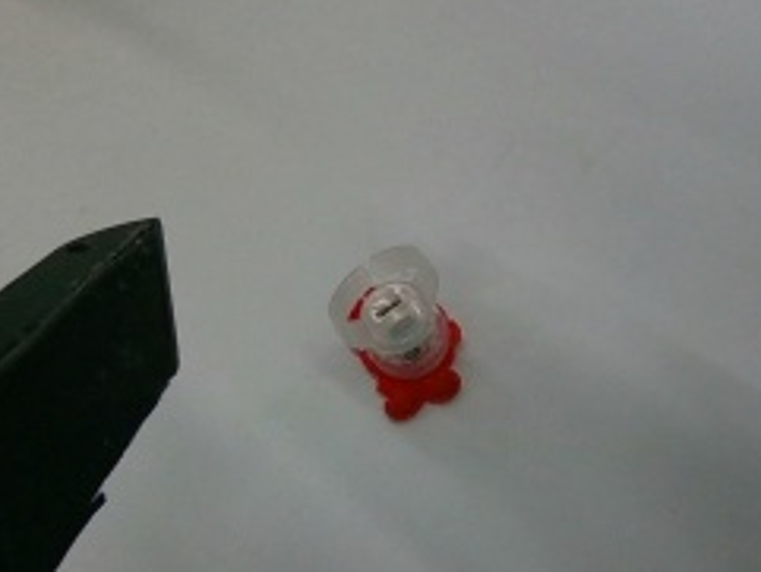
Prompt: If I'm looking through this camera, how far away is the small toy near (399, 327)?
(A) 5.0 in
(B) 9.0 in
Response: A

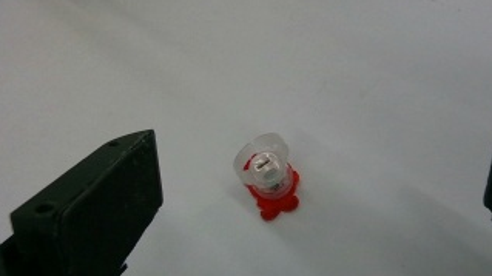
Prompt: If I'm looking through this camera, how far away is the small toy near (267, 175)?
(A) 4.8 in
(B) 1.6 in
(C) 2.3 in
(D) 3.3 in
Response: A

